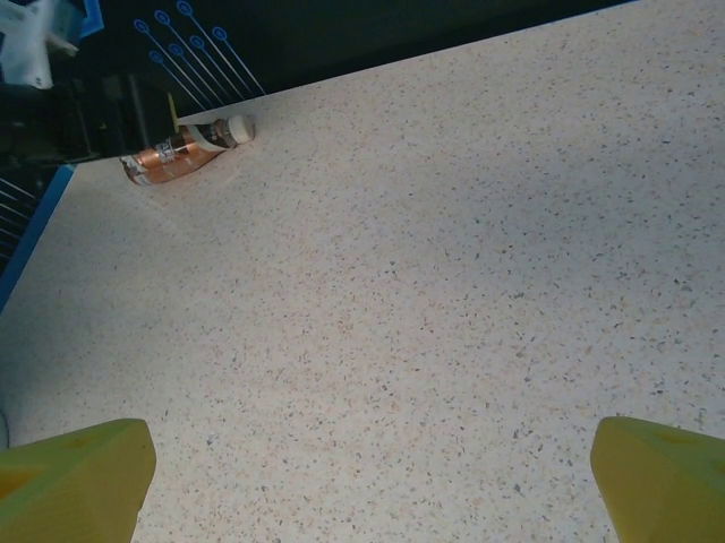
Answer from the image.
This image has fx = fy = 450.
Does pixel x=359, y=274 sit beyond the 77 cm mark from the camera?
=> no
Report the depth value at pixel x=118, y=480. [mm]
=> 81
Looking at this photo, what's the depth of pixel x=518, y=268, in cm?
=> 33.1
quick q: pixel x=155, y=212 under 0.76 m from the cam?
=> yes
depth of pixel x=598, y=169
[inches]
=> 13.3
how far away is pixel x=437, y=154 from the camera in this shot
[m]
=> 0.410
